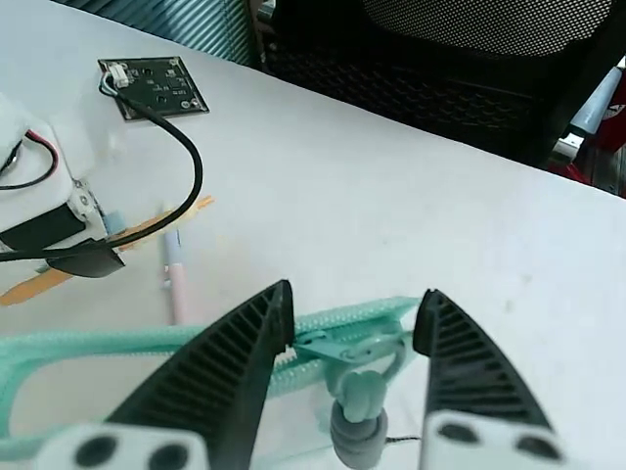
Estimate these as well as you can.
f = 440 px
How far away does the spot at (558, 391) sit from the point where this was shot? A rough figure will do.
294 mm
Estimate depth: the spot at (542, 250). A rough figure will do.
332 mm
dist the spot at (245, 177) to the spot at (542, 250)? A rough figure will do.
233 mm
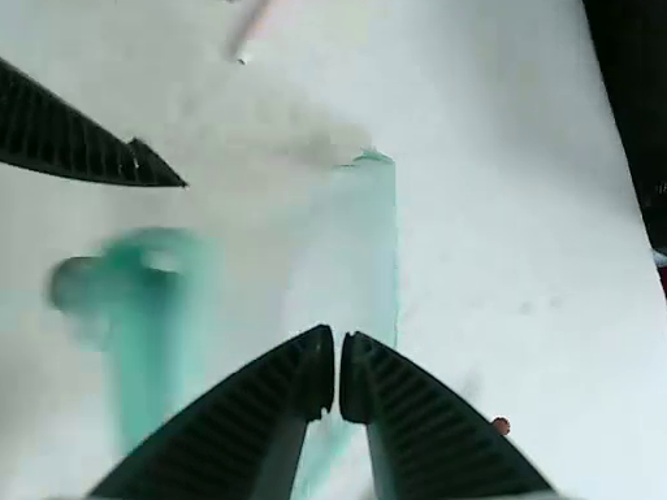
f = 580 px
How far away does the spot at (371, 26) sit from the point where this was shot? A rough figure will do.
359 mm
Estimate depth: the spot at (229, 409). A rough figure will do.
104 mm
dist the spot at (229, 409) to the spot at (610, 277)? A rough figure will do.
417 mm
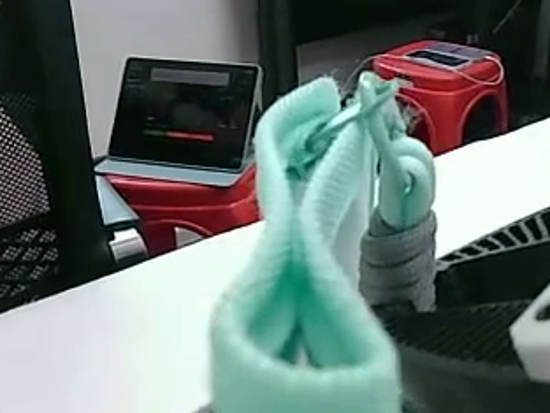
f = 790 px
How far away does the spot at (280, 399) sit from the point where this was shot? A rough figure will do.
84 mm
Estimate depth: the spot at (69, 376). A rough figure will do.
371 mm
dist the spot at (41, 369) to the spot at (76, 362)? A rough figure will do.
16 mm
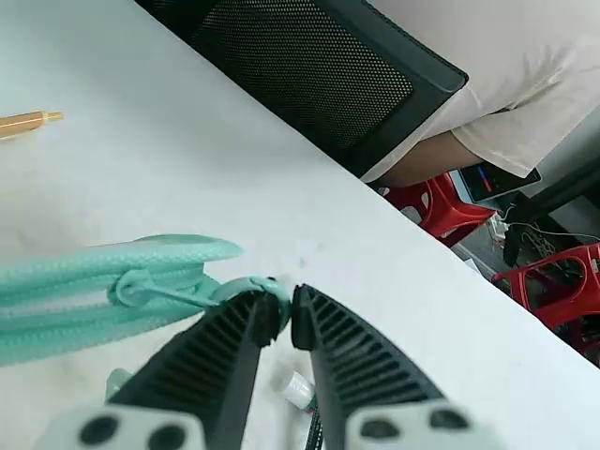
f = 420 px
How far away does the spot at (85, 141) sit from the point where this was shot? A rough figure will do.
330 mm
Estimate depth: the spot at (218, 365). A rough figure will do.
92 mm
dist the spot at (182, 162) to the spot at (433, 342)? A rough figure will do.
291 mm
